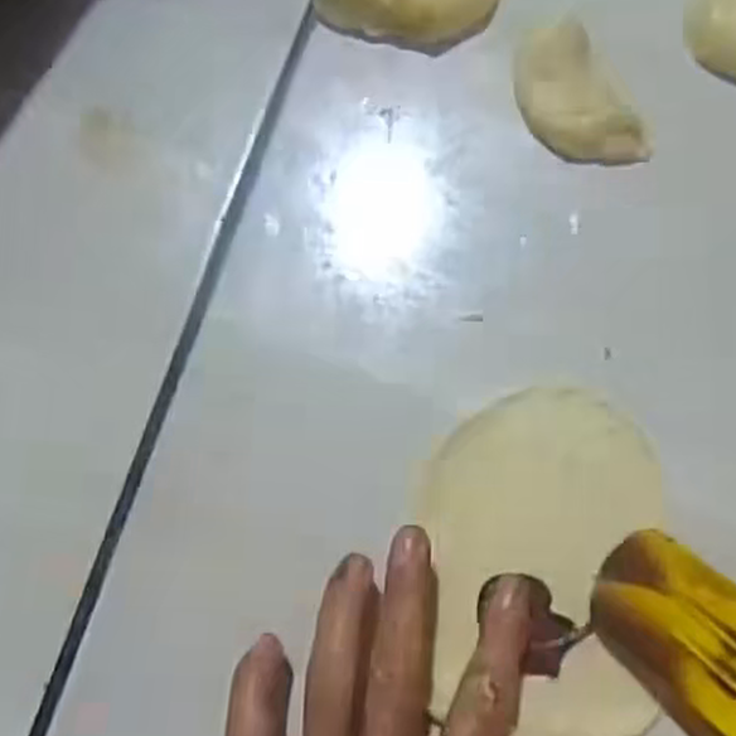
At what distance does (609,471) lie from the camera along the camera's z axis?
381mm

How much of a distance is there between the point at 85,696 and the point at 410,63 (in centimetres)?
29.5

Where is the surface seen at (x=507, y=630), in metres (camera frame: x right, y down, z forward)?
(0.052, 0.095, 0.358)

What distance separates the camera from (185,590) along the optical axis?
40.5 cm

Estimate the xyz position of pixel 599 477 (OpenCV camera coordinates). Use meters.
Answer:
(0.093, 0.043, 0.381)

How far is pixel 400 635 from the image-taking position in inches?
13.79

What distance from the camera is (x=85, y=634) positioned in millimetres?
390

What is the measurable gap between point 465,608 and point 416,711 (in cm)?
4.5

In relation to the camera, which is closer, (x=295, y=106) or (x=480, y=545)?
(x=480, y=545)

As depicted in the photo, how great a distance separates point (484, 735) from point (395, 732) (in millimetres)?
31

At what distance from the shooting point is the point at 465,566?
1.242 feet

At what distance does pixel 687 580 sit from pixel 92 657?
0.737 ft

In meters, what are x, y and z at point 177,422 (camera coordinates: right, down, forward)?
(-0.078, 0.021, 0.408)

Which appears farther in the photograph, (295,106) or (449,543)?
(295,106)

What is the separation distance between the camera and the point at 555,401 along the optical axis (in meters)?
0.389

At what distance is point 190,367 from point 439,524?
4.83 inches

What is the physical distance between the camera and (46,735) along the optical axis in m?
0.384

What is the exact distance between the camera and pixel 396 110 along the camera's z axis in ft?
1.411

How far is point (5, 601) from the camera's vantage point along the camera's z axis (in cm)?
62.2

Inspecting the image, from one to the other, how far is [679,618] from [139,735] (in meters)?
0.208
